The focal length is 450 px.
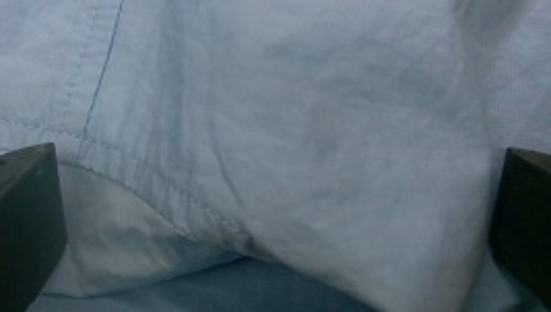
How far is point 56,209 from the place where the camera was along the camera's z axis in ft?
0.254

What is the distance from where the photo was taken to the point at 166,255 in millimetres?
84

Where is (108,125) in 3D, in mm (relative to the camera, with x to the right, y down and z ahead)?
(-34, -6, 88)

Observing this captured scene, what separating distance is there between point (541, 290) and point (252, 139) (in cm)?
5.7

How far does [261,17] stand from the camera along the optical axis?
0.292ft

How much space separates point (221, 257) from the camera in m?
0.087

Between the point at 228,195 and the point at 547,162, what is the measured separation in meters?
0.057

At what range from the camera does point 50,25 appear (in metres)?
0.091

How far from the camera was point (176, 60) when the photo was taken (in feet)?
0.296

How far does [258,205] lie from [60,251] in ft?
0.121

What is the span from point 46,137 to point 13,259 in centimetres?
2.8

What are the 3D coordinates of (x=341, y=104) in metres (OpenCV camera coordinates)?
(0.013, -0.010, 0.089)

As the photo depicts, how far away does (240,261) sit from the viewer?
0.298 ft

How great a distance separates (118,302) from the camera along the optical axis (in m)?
0.085

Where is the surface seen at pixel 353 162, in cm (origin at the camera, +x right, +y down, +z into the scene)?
(1.5, 0.1, 8.7)

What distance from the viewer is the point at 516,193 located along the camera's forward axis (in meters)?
0.086

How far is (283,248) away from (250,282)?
0.040ft

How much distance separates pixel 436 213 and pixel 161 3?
2.76 inches
